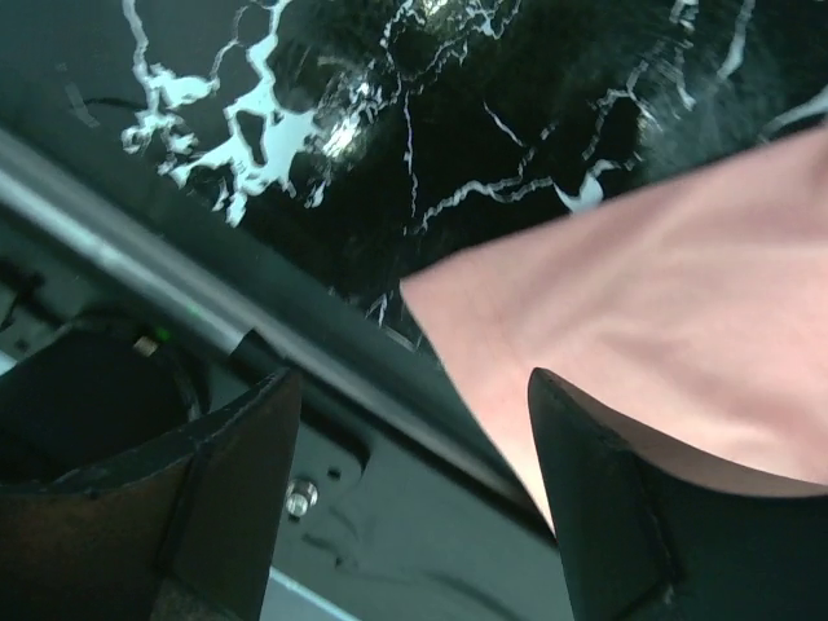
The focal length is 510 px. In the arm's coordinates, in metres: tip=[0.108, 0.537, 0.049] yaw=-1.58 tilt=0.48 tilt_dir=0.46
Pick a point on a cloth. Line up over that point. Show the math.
Cloth: at (674, 300)
Spot straight below the gripper: (437, 328)
Error right in the picture ≈ 0.076 m
Error up in the picture ≈ 0.017 m
Picture right, in the arm's axes = (cos(yaw), sin(yaw)) = (cos(-1.58), sin(-1.58)) = (-0.009, -1.000)
Picture up, in the arm's axes = (-sin(yaw), cos(yaw)) = (1.000, -0.009)
Move = error right * picture right + error up * picture up = 0.076 * (-0.009, -1.000) + 0.017 * (1.000, -0.009) = (0.016, -0.076) m
New position = tip + move = (0.108, 0.537) + (0.016, -0.076) = (0.124, 0.461) m
Distance to move = sqrt(0.016^2 + (-0.076)^2) = 0.078 m
Lined up already (within 0.02 m)? 0.078 >= 0.02, so no
